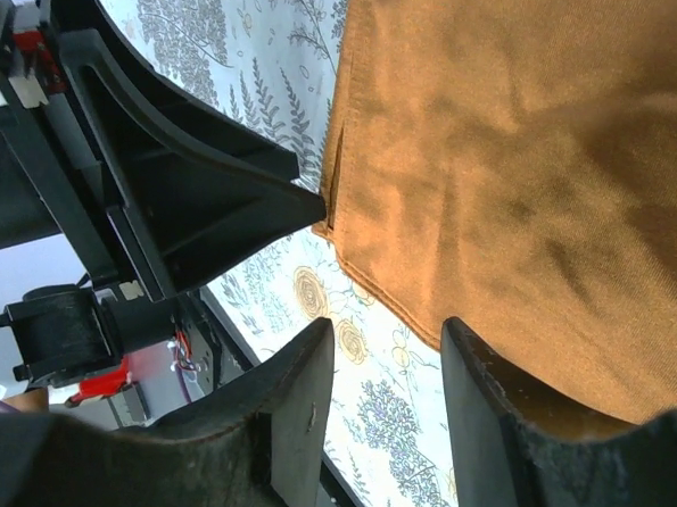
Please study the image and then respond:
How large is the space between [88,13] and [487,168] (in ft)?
0.526

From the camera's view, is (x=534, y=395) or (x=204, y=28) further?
(x=204, y=28)

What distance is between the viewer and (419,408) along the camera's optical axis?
0.797ft

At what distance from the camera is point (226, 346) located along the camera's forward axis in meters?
0.457

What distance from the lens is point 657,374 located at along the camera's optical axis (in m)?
0.136

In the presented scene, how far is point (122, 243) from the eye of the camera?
19.4cm

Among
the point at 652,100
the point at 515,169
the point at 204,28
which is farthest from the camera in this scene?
the point at 204,28

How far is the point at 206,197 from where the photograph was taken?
195 mm

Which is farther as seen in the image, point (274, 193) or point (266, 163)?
point (266, 163)

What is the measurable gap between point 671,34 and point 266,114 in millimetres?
215

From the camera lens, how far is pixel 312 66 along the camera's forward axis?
0.241m

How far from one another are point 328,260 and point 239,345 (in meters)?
0.190

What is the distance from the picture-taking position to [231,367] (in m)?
0.463

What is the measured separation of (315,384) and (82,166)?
4.76 inches

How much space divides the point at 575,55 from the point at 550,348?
9.5cm

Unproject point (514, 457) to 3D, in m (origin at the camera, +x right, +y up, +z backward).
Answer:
(0.022, -0.025, -0.058)

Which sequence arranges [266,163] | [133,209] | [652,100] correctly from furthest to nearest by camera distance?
1. [266,163]
2. [133,209]
3. [652,100]

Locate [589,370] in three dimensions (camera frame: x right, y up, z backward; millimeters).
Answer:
(84, -39, -155)

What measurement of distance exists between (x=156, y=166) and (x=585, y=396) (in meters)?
0.169

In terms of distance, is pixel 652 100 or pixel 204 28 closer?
pixel 652 100

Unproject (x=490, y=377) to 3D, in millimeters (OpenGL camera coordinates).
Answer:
(29, -24, -92)

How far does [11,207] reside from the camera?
0.600ft

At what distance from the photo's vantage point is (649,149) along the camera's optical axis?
0.123 meters
